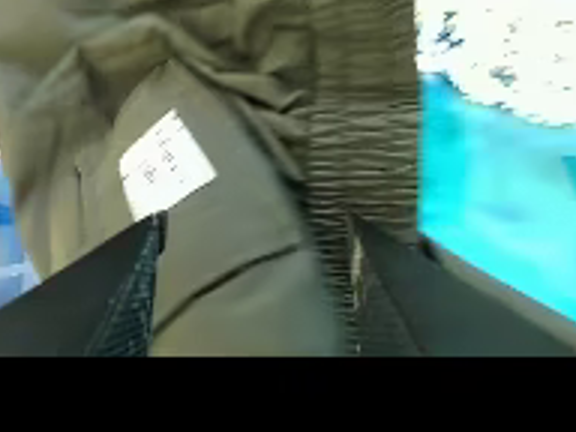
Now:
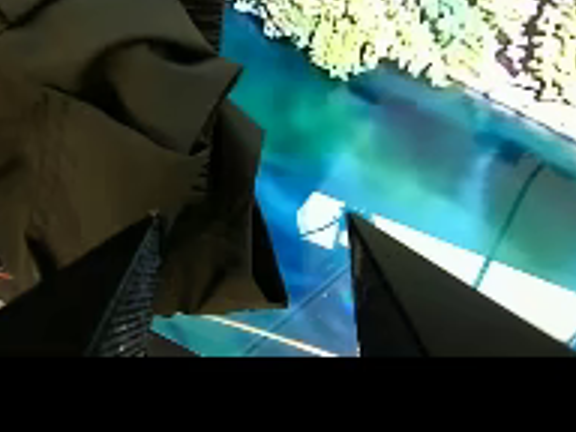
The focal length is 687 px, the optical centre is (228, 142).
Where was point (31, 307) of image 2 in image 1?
on the gripper
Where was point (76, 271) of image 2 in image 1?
on the gripper
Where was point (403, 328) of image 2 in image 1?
on the gripper
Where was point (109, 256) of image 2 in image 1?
on the gripper
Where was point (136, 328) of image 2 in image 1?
on the gripper
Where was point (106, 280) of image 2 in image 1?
on the gripper
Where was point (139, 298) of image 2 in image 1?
on the gripper
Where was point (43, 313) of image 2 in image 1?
on the gripper
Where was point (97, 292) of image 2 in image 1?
on the gripper
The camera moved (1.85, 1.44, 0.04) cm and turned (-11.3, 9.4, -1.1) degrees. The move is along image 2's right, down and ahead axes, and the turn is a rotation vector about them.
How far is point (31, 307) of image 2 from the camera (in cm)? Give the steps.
In image 1: it moves with the camera, so can't triangulate
Depth by eye ~ 11.5 cm
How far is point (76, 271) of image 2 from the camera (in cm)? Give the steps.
In image 1: it moves with the camera, so can't triangulate
Depth by eye ~ 12.9 cm
